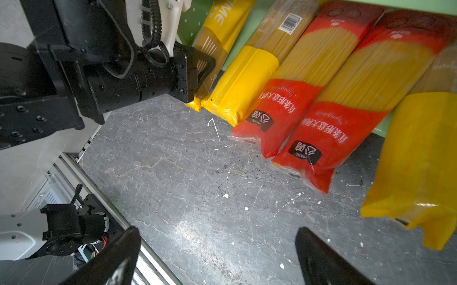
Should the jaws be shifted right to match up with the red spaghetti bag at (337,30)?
yes

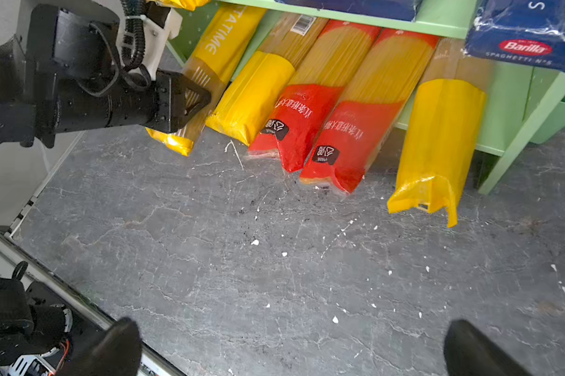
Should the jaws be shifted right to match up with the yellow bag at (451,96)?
yes

